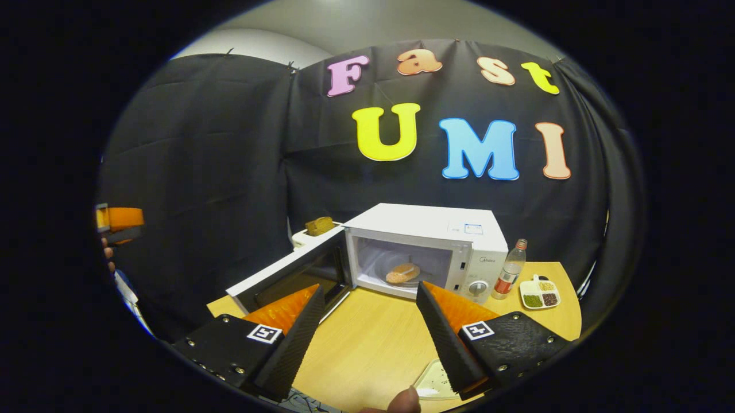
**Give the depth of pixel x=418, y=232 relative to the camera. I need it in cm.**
40.7 centimeters

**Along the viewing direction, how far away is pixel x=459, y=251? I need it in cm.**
35.0 centimeters

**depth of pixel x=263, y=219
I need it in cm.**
92.5 centimeters

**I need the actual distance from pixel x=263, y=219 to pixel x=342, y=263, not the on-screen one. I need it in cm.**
69.8 centimeters

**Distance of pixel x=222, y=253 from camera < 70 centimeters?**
no

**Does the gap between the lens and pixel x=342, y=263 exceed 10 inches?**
yes

